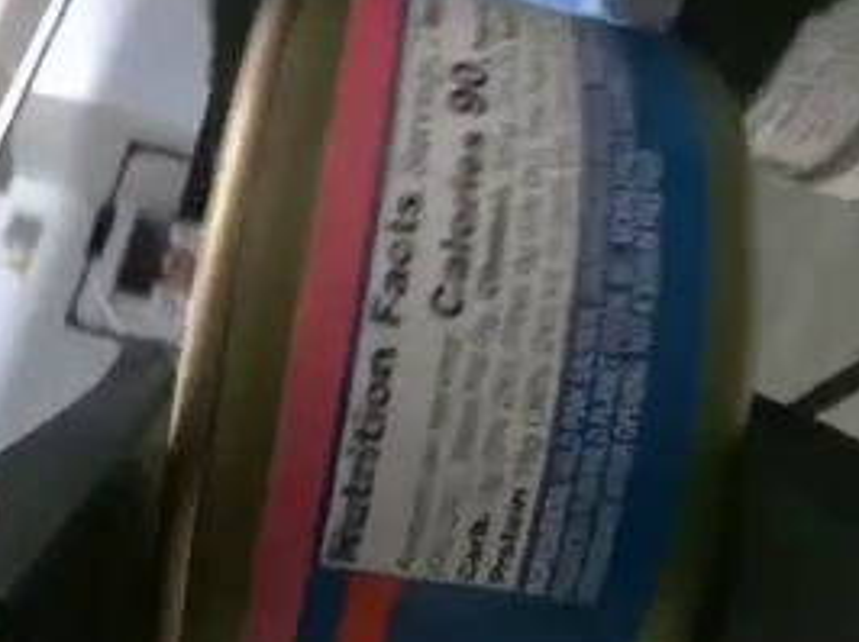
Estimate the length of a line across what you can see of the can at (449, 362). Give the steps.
Real size ≈ 4.5 cm
Edges: (189, 329), (743, 401)
Size in the image = √((743 - 189)² + (401 - 329)²) = 559 px
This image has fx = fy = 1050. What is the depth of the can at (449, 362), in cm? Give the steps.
Depth = focal length × real size / size in the image = 1050 × 4.5 / 559 = 8.5 cm
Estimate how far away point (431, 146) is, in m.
0.087
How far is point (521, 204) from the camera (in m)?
0.086
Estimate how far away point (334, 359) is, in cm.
8.2
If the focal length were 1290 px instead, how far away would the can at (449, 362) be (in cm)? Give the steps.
Depth = focal length × real size / size in the image = 1290 × 4.5 / 559 = 10.4 cm
